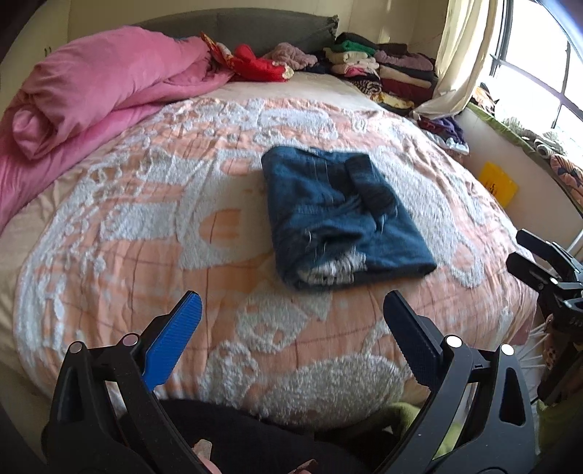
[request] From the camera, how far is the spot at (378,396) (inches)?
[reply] approximately 6.5 inches
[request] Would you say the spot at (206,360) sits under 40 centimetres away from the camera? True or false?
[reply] true
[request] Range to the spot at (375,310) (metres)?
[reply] approximately 0.204 metres
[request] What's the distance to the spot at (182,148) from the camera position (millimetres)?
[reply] approximately 330 millimetres
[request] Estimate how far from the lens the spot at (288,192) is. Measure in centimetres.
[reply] approximately 22.1 centimetres
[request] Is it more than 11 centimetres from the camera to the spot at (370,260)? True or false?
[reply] true
